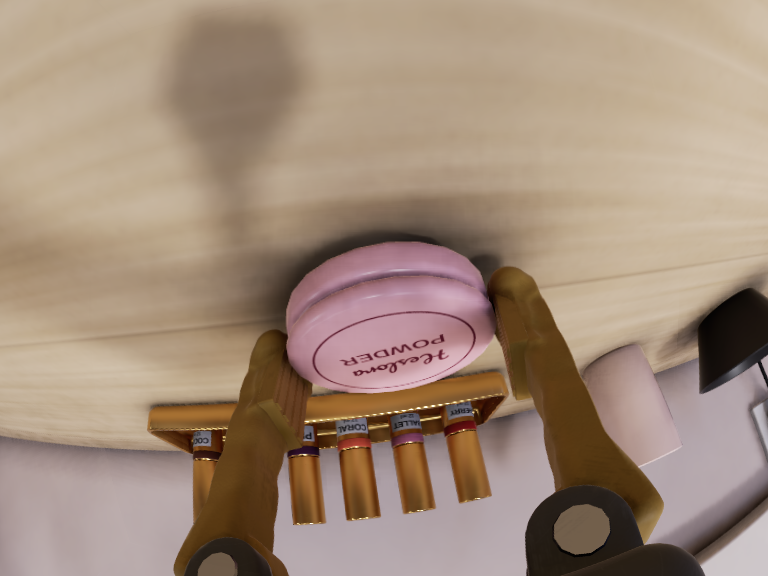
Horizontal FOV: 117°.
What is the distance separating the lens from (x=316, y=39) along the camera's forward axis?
0.067 metres

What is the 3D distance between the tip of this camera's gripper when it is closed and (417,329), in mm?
24

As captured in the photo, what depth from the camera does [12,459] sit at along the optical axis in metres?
0.274

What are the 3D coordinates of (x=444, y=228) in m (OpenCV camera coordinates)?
(0.020, -0.019, 0.120)

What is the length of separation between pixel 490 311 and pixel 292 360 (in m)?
0.065

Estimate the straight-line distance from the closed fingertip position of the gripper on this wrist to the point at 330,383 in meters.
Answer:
0.030

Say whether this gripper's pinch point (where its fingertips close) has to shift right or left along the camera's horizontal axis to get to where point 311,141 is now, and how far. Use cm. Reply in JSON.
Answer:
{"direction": "left", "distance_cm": 2.2}

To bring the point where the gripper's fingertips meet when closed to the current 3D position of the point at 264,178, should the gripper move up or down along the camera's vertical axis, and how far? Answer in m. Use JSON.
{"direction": "up", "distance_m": 0.047}

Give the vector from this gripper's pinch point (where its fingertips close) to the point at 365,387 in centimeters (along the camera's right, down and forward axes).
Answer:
(-1.1, 2.2, 0.9)

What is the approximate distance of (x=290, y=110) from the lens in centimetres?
8.0

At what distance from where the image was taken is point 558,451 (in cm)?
6.2

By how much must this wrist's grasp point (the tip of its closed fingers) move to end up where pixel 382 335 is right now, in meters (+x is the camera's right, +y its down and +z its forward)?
(-0.004, -0.003, -0.023)

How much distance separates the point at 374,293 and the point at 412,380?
0.061m

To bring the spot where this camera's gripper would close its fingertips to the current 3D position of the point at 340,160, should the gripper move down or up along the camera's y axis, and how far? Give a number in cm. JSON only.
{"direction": "up", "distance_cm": 5.1}

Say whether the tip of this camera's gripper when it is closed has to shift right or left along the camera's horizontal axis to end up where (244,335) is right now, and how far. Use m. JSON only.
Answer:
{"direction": "left", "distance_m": 0.064}

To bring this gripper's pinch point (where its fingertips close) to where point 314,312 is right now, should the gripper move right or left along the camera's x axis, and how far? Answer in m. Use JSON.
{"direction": "left", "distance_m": 0.023}

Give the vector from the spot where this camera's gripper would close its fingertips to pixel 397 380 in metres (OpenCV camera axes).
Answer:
(0.002, 0.019, 0.008)

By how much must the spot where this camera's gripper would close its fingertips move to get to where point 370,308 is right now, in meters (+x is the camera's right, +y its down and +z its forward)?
(-0.007, -0.012, -0.035)

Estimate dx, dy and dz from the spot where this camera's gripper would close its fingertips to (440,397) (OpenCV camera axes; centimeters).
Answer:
(3.0, 4.8, 8.1)

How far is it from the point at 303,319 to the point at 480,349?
0.213ft
